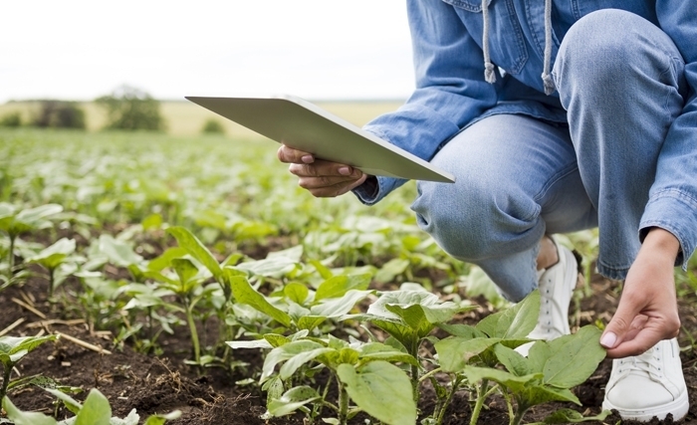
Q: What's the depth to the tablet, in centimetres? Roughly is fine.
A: 94 cm
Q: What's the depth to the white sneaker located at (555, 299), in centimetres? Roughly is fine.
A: 121 cm
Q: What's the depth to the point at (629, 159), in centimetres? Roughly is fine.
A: 101 cm
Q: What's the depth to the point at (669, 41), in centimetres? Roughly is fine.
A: 102 cm
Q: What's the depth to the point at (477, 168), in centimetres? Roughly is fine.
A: 108 cm
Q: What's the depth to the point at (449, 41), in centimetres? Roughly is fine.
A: 123 cm
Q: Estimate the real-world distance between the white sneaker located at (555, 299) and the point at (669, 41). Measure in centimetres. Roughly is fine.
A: 33 cm
